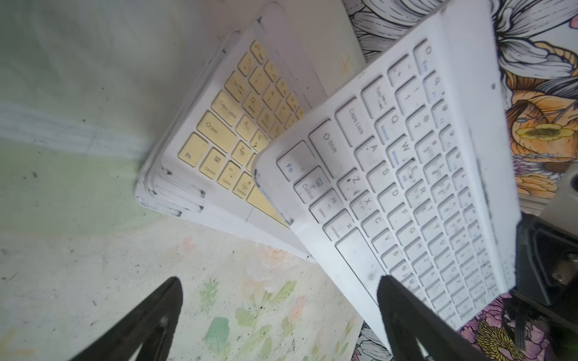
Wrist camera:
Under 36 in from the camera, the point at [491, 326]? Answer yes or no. Yes
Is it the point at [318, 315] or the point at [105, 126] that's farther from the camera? The point at [318, 315]
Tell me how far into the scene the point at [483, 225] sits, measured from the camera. 6.2 in
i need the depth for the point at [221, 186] 5.8 in
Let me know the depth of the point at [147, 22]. 5.5 in
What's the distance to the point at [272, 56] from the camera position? 6.2 in
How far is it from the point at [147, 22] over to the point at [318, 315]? 19.6 in
